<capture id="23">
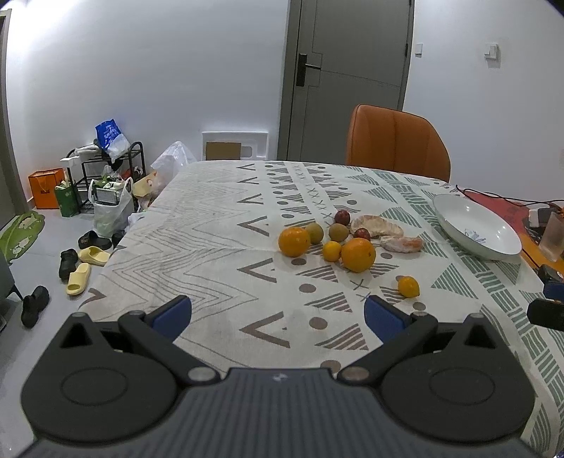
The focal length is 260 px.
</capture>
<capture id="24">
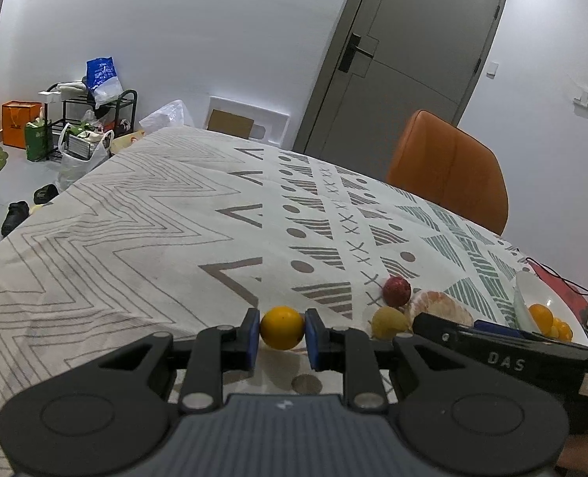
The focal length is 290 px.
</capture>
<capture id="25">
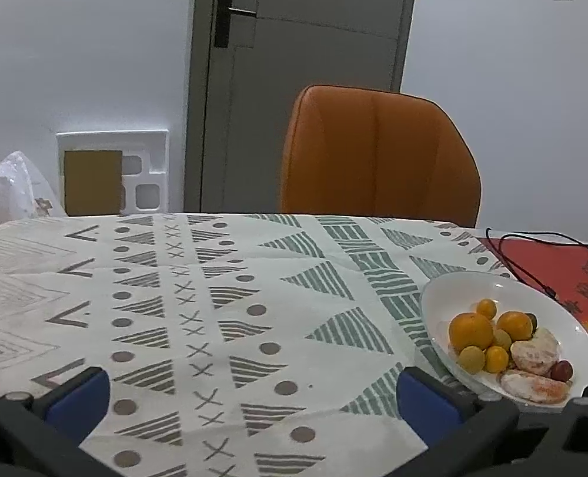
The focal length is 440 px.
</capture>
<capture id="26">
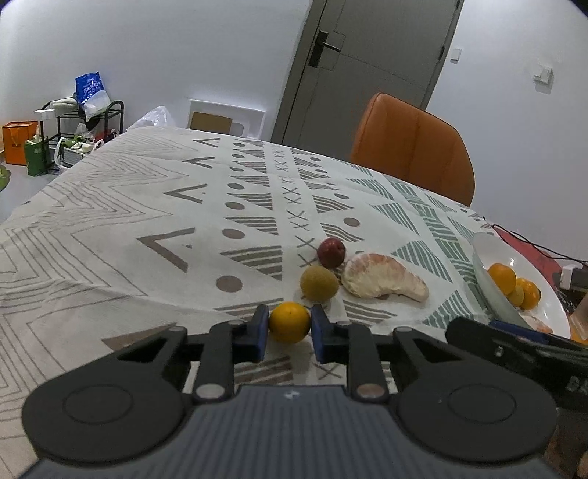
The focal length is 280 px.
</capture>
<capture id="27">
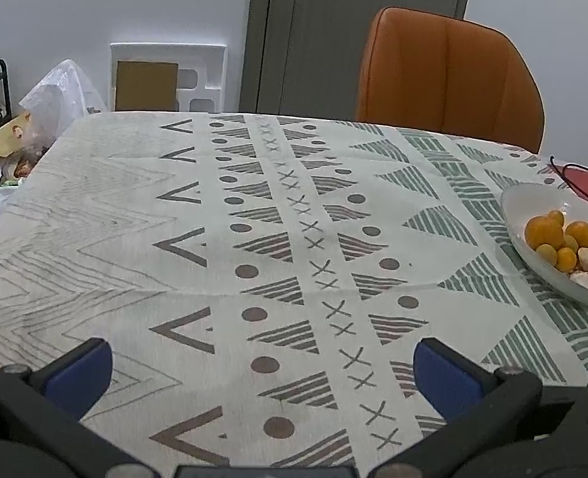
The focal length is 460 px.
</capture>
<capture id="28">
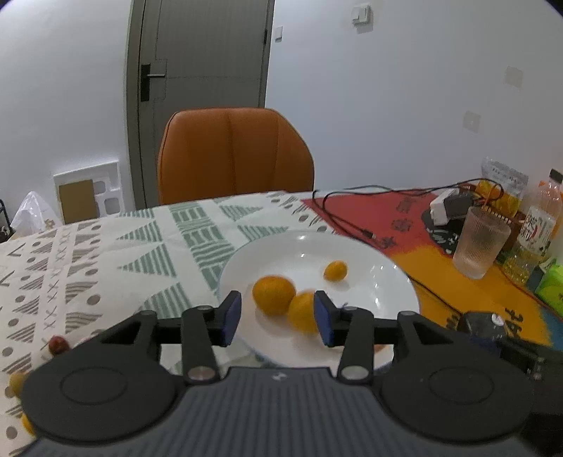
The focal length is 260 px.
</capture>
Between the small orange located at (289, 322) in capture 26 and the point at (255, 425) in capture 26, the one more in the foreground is the point at (255, 425) in capture 26.
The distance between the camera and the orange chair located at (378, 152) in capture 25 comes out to 906 mm.
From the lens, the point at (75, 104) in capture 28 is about 1020 mm away.
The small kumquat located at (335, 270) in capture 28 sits 287 mm from the camera.
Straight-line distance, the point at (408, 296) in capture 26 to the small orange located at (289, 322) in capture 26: 139 mm.
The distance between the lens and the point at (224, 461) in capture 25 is 258 mm.
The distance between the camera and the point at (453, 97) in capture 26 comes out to 1196 mm.
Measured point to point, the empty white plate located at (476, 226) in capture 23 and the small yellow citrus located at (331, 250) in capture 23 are 343 mm apart.
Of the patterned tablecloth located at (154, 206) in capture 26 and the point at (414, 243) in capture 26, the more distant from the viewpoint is the point at (414, 243) in capture 26.
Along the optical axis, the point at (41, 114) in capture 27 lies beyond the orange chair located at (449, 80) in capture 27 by 560 mm.
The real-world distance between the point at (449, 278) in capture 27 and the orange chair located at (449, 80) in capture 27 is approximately 671 mm.
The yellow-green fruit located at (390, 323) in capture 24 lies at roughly 191 mm from the camera.
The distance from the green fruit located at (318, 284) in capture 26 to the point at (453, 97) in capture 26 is 1615 mm.
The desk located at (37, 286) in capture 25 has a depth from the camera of 388 mm.
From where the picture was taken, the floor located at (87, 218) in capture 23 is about 1621 mm away.
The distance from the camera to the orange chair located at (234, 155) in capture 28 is 737 mm.
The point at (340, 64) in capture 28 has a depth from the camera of 933 mm.
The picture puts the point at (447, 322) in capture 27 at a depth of 342 mm.
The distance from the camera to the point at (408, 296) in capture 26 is 223 mm.
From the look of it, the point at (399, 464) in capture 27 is 64 mm from the camera.
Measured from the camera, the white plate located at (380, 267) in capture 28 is 295 mm away.
